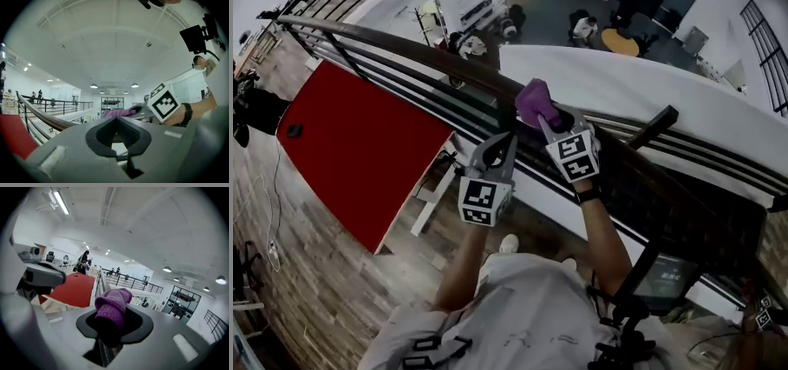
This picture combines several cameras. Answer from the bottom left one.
At what distance from the camera does the point at [107, 286] appear in feet?
1.5ft
Between the point at [90, 238] and the point at [152, 304], which is at greater depth?
The point at [152, 304]
I need the actual distance from the point at [90, 238] to the point at [160, 302], not the on-screen one. (in feet)
29.3ft
What's the range from the camera to the point at [146, 257] in feet?
11.0ft
What is the distance between the camera and the point at [160, 302] in feet?
16.6ft
the depth at the point at [129, 247] in feet?
9.5ft
